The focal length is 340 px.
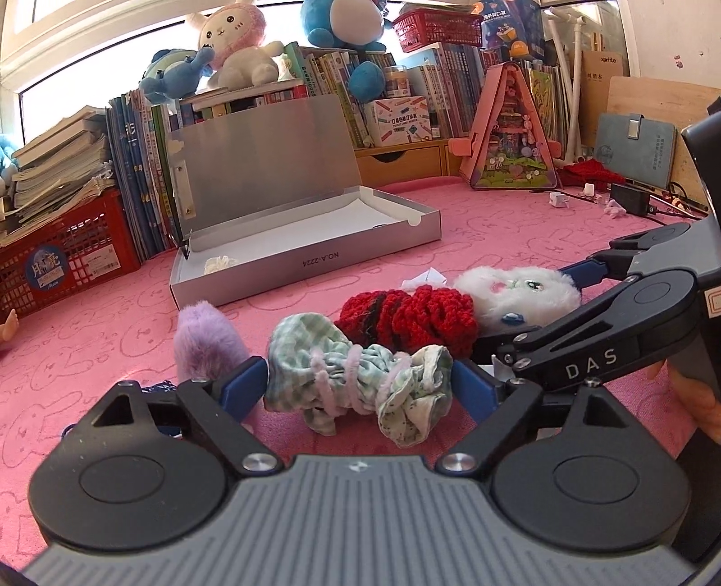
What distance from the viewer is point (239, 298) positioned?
1.006 feet

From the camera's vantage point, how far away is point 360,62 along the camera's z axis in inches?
22.36

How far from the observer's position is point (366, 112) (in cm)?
61.5

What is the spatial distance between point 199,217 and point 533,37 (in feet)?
2.987

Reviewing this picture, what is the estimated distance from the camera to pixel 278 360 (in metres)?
0.135

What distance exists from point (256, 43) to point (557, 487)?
2.411ft

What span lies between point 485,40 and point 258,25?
23.71 inches

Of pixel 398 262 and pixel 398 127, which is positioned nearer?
pixel 398 262

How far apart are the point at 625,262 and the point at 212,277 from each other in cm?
32.8

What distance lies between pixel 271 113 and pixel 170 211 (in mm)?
239

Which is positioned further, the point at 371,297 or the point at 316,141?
the point at 316,141

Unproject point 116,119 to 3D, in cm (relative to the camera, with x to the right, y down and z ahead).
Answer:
(-39.2, -26.4, 38.9)

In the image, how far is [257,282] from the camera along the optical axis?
30.9 cm

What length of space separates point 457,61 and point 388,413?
2.533 feet

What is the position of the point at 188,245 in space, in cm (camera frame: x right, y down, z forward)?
(-23.6, -5.3, 41.9)

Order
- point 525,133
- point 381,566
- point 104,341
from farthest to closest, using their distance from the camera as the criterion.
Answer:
1. point 525,133
2. point 104,341
3. point 381,566

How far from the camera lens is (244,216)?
19.37 inches

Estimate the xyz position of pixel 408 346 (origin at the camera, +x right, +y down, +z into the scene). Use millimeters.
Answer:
(25, 32, 171)

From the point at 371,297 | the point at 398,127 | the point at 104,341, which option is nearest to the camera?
the point at 371,297

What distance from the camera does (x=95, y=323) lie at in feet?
1.011

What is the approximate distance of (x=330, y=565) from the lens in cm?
3.6

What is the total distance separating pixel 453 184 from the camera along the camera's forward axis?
635 mm

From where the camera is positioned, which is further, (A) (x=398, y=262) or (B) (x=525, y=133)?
(B) (x=525, y=133)
